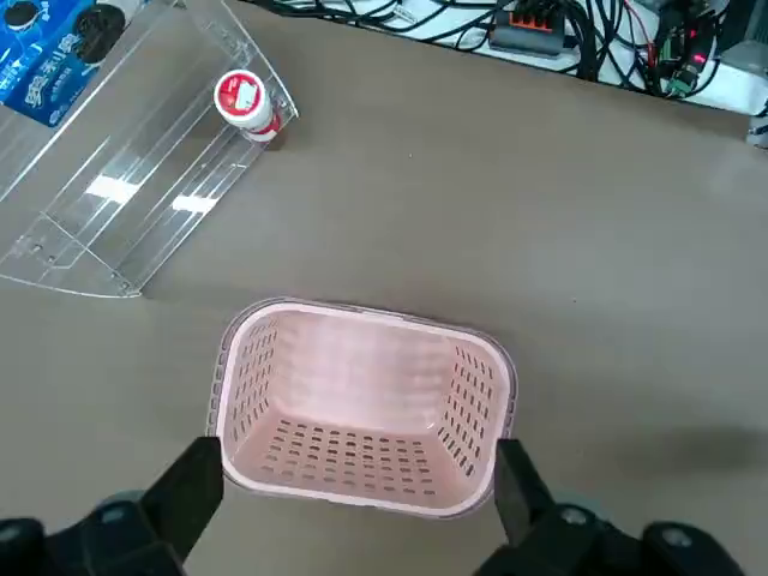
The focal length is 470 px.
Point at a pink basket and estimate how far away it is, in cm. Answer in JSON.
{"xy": [351, 405], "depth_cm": 63.5}
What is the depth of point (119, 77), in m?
0.581
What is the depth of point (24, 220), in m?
0.586
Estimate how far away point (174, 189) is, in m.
0.600
